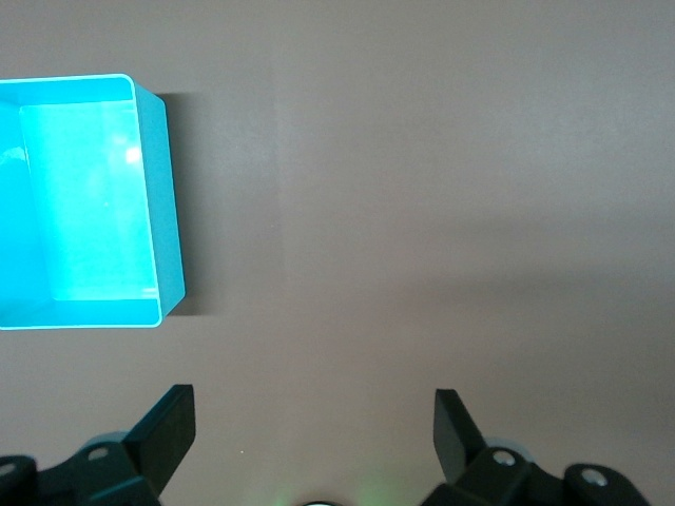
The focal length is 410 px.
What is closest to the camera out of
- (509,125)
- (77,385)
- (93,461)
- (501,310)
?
(93,461)

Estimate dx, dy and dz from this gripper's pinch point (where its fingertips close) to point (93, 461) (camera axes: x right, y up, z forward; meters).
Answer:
(-0.052, 0.011, -0.062)

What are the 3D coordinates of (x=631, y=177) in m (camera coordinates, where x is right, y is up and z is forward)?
(0.415, 0.114, 0.579)

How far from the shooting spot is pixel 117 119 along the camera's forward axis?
23.38 inches

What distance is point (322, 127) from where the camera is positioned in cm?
58.4

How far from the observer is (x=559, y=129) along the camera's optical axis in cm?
57.1

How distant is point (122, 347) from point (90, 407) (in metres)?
0.13

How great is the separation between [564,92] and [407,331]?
408 mm

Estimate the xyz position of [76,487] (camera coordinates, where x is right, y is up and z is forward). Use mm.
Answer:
(-62, -54, 94)

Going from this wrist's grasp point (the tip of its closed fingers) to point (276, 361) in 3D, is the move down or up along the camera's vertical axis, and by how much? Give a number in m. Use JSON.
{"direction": "down", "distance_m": 0.104}

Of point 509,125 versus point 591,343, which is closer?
point 509,125

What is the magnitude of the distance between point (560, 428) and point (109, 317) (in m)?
0.72

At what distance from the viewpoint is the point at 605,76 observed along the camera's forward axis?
1.821ft

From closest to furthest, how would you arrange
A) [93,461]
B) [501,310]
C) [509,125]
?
[93,461] → [509,125] → [501,310]

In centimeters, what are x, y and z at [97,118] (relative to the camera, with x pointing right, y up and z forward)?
(-35.7, 20.4, 59.5)

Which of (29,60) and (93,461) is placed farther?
(29,60)

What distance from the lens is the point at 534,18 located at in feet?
1.79

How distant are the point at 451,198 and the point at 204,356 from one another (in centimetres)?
46.0

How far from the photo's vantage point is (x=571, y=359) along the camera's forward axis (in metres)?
0.63

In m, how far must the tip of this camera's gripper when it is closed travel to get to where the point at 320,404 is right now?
0.53

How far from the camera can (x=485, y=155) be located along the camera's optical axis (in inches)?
22.90

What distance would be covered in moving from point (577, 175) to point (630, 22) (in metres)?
0.20

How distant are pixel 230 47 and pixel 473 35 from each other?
13.19 inches

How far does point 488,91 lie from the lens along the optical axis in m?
0.56

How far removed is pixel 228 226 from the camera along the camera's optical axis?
2.024 feet

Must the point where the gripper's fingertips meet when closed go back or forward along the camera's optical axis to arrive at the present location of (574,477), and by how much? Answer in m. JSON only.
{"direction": "back", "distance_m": 0.067}

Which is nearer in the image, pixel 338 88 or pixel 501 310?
pixel 338 88
